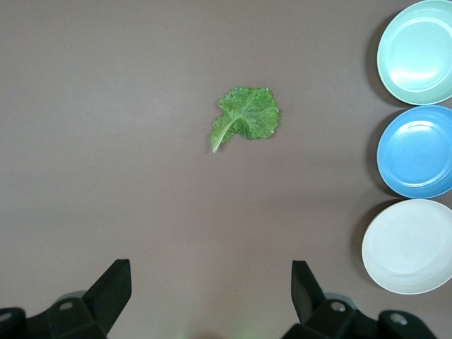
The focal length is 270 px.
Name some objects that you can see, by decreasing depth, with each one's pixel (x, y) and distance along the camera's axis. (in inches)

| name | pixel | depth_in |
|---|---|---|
| white plate | [407, 248] | 24.3 |
| blue plate | [414, 155] | 23.0 |
| green lettuce leaf | [249, 113] | 22.8 |
| mint green plate | [414, 51] | 21.7 |

